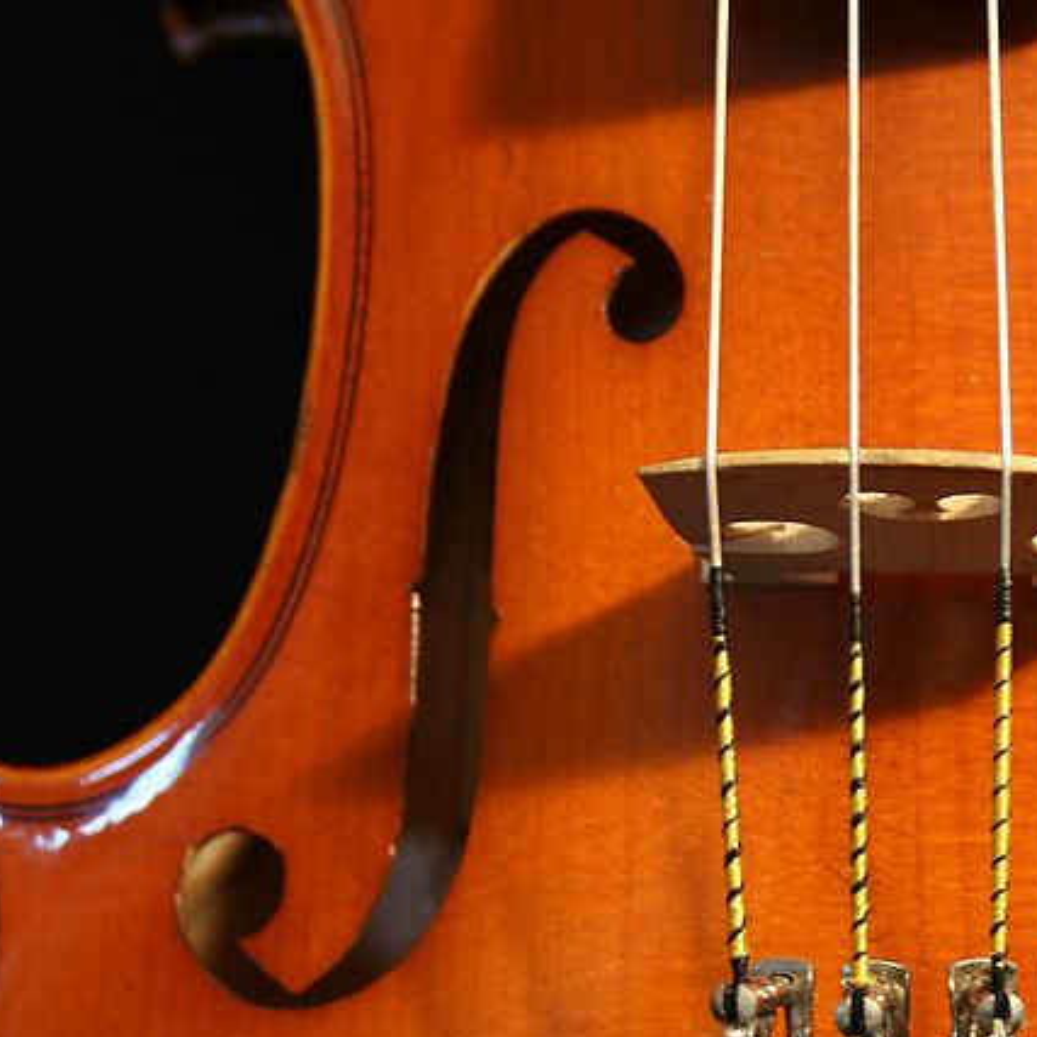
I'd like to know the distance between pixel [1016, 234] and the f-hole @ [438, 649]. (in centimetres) 5.9 cm
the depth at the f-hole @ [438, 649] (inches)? 10.4 in
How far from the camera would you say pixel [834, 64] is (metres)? 0.266 m
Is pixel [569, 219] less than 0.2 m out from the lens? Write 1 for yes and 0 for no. 0
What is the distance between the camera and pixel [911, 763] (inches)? 9.8 in
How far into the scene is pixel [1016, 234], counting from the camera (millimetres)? 263 mm
